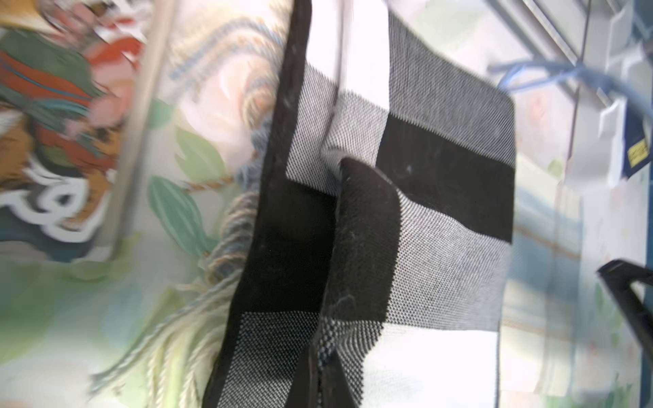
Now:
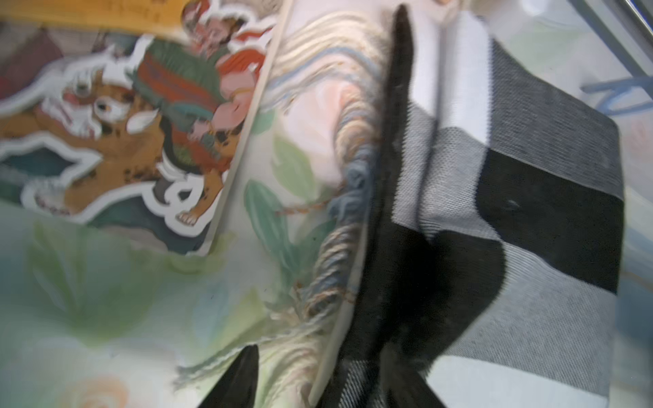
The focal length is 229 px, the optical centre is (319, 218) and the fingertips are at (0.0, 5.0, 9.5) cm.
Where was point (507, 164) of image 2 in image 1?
[409, 130]
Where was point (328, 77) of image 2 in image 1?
[232, 58]
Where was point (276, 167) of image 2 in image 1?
[182, 161]
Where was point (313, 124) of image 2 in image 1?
[219, 111]
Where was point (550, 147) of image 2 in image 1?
[449, 116]
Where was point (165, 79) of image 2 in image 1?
[22, 75]
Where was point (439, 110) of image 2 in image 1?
[339, 76]
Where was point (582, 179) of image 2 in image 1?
[477, 145]
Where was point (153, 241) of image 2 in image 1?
[33, 253]
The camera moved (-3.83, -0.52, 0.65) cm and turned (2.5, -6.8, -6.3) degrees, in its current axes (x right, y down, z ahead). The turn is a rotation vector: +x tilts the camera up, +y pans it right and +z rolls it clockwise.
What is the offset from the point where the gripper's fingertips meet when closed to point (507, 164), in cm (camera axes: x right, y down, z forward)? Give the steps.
In image 1: (409, 130)
Lens distortion: small
Corrected for the turn = (409, 130) rotated by (-2.5, 6.8, 6.3) degrees = (450, 149)
Shift in x = 450 - 507 = -57 px
Pixels from centre = 450 - 319 = 131 px
Depth = (focal length * move right - pixels from centre * move ahead) / shift = (229 * (-3.83) - 131 * 0.65) / (-57) = (-877.07 - 85.15) / (-57) = -962.22 / (-57) = 16.9 cm
Right of the camera ~ 14.0 cm
Down from the camera ~ -3.8 cm
Offset = (right, down, depth) - fingertips = (14.0, -3.8, 16.9) - (0.0, 5.0, 9.5) = (14.0, -8.8, 7.4) cm
Would the fingertips close on that exact spot? no
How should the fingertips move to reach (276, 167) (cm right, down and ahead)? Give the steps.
In image 1: (182, 161)
Lens distortion: small
Corrected for the turn = (182, 161) rotated by (-2.5, 6.8, 6.3) degrees = (224, 162)
Shift in x = 224 - 276 = -52 px
Pixels from centre = 224 - 319 = -95 px
Depth = (focal length * move right - pixels from centre * move ahead) / shift = (229 * (-3.83) - (-95) * 0.65) / (-52) = (-877.07 - (-61.75)) / (-52) = -815.32 / (-52) = 15.7 cm
Right of the camera ~ -3.0 cm
Down from the camera ~ -3.3 cm
Offset = (right, down, depth) - fingertips = (-3.0, -3.3, 15.7) - (0.0, 5.0, 9.5) = (-3.0, -8.3, 6.2) cm
Would the fingertips close on that exact spot? no
